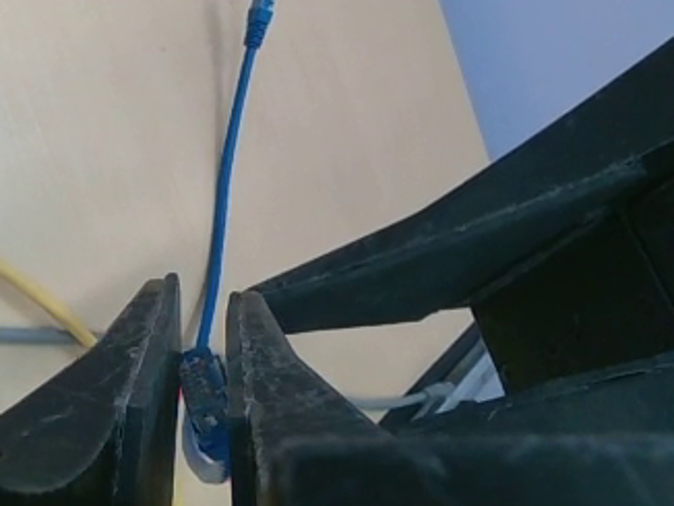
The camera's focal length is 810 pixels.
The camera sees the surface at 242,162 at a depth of 18 in.
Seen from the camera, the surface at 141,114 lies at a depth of 16 in.
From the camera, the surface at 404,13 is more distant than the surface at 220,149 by 8 in.
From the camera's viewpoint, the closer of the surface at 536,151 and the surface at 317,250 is the surface at 536,151.
